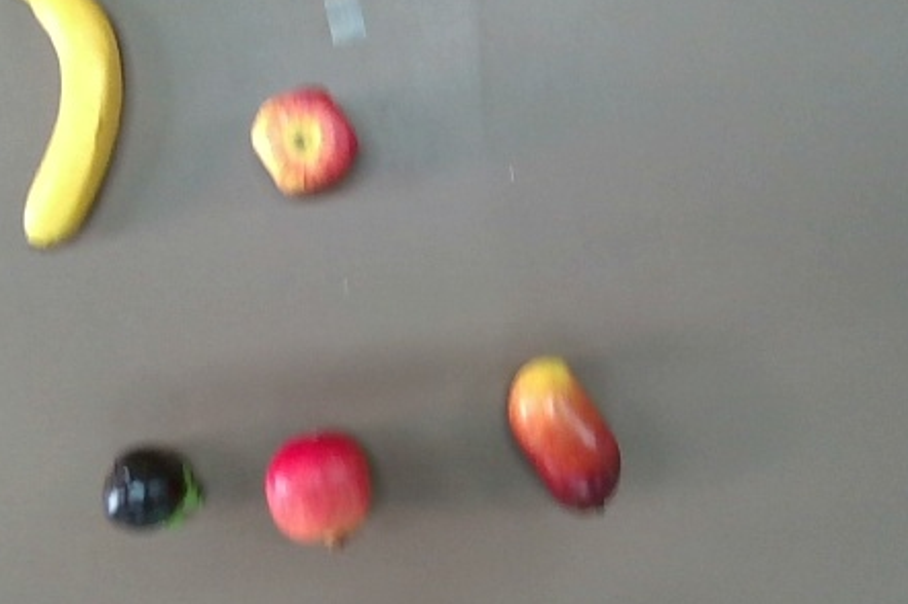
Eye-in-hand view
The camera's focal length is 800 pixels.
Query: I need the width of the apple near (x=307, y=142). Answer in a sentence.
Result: A grasp on the apple near (x=307, y=142) requires a jaw opening of about 2.5 in.
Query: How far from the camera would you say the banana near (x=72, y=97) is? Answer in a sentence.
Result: The banana near (x=72, y=97) appears at a camera distance of 21.1 in.
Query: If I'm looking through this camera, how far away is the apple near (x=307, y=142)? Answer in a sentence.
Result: The photo places the apple near (x=307, y=142) at a depth of 20.7 in.
